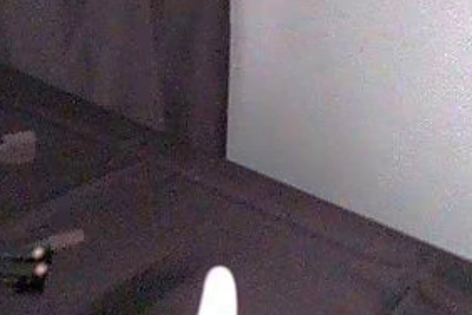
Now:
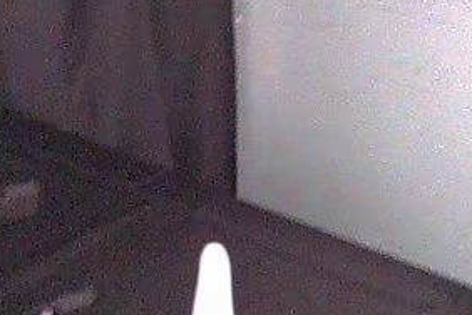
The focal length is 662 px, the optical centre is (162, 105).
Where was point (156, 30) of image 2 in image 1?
out of view
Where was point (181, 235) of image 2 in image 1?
[172, 190]
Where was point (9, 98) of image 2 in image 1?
[7, 56]
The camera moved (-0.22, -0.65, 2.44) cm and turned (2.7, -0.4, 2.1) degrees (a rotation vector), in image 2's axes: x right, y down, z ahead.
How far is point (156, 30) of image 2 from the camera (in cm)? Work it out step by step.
In image 1: out of view, so can't triangulate
Depth by eye ~ 87.0 cm
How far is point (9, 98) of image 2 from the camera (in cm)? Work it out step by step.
In image 1: (7, 56)
Lens distortion: small
With the camera's turn undone = (7, 56) rotated by (-2.7, 0.4, -2.1) degrees = (11, 93)
Parallax in y = 93 - 98 = -5 px, too small to triangulate
Depth by eye ~ 83.9 cm
